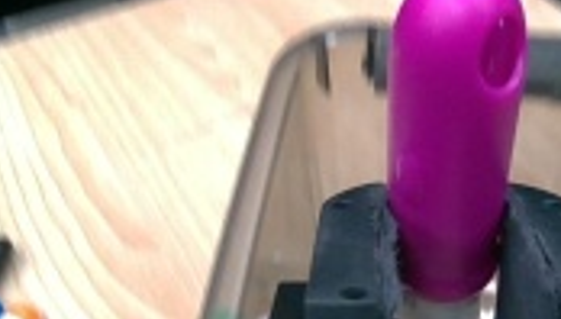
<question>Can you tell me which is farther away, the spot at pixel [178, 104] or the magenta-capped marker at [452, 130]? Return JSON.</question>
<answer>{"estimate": "spot at pixel [178, 104]"}</answer>
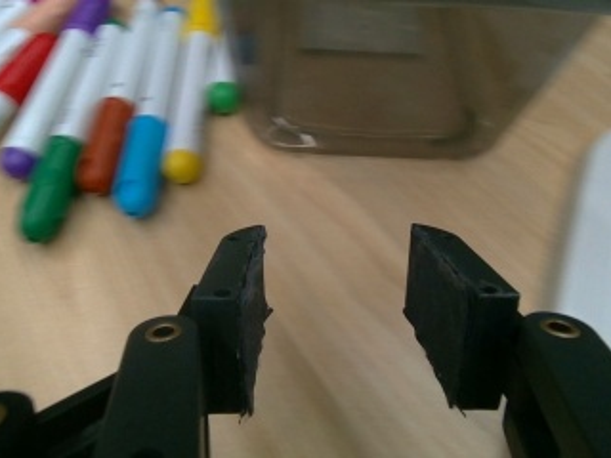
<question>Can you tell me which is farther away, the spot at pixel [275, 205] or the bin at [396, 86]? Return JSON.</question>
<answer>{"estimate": "spot at pixel [275, 205]"}</answer>
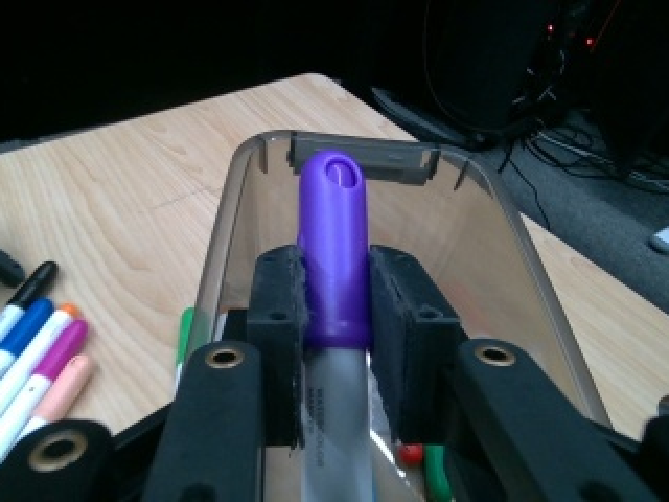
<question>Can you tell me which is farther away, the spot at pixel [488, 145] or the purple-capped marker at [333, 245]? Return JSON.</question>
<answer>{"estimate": "spot at pixel [488, 145]"}</answer>
